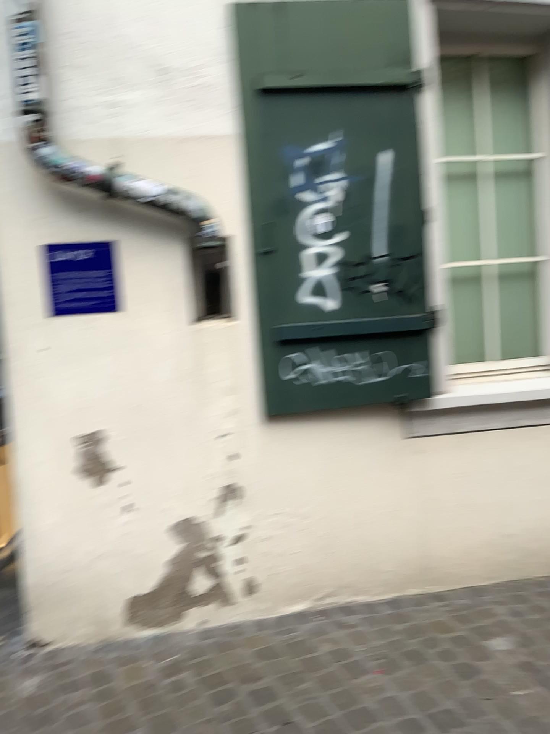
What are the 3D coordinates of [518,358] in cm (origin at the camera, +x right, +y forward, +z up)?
(126, 316, 0)

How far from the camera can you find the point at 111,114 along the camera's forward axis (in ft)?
7.89

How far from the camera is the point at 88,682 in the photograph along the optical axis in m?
2.18

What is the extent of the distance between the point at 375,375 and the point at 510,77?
169 centimetres

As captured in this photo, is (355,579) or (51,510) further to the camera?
(355,579)

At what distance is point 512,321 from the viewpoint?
3133mm

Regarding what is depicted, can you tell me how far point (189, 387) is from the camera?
251 centimetres

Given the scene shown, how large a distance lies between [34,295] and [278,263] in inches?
38.1

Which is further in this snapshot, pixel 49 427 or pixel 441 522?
pixel 441 522

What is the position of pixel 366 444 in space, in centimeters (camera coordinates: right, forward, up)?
(40, 266, -37)

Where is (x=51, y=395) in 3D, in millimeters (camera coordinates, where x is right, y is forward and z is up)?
(-881, 2428, -146)

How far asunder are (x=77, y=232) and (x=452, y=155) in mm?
1826

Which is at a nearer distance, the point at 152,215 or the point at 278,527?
the point at 152,215

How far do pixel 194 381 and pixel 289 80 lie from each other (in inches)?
50.0

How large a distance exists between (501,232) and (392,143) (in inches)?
35.0

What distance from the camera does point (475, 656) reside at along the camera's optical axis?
7.27 feet

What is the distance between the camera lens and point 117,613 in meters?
2.49

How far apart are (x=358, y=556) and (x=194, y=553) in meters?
0.72

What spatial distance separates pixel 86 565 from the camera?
2463 mm

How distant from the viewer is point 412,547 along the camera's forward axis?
2730 mm

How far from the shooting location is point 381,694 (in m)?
2.04
